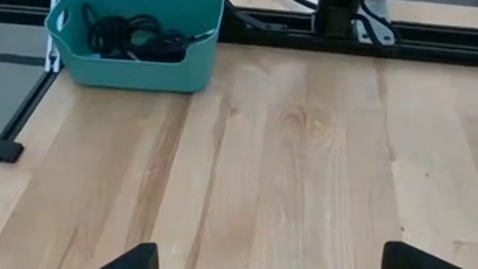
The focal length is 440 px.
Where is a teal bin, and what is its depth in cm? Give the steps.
Location: (186, 6)
Opposite edges: (47, 29), (216, 41)
Apparent span = √((216 - 47)² + (41 - 29)²) = 169 px
Actual span ≈ 19.9 cm
Depth = focal length × actual span / apparent span = 440 × 19.9 / 169 = 51.8 cm
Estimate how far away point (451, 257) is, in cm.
39.0
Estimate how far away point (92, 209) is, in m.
0.417
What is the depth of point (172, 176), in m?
0.447
